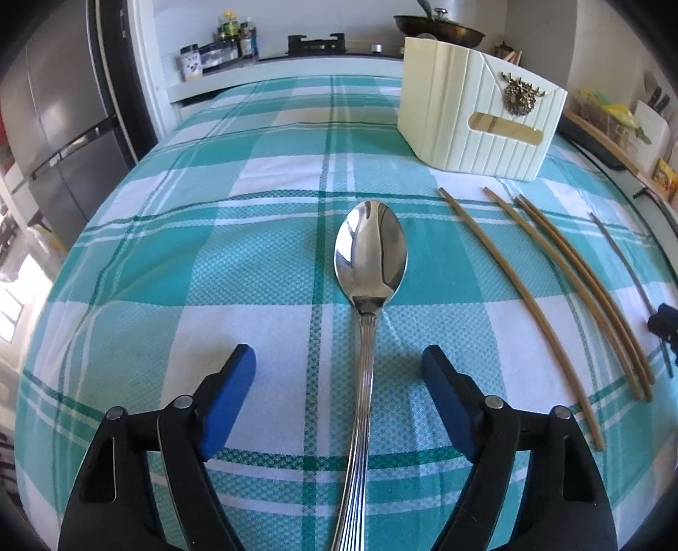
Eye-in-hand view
Q1. Give me the range from the camera to the table at pixel (178, 262). [centimeters] Reply in plain English.
A1. I'd estimate 15.5 cm.

Q2. How much distance separates the camera from the surface at (453, 179)? [centimeters] Reply in plain English.
A2. Somewhere near 21.2 cm.

Q3. How distant is the table at pixel (178, 262) from the spoon at pixel (369, 271)? [centimeters] Reply in plain English.
A3. Roughly 12.6 cm.

Q4. Relative to the camera, is the surface at (160, 365) nearer than the surface at (551, 247)? True or false?
A4. true

Q5. Taking 9 cm as the threshold, is the spoon at pixel (369, 271) beyond it from the camera? True or false?
A5. true

Q6. Farther one, the surface at (141, 300) or the surface at (131, 205)? Reply in plain English.
A6. The surface at (131, 205) is deeper.

Q7. Between the surface at (202, 170) and the surface at (473, 357), which is nearer the lens? Reply in plain English.
A7. The surface at (473, 357), I think.

Q8. How far is the surface at (202, 170) from the surface at (131, 205)? [centimeters] Reply in plain English.
A8. That's roughly 8.7 cm.

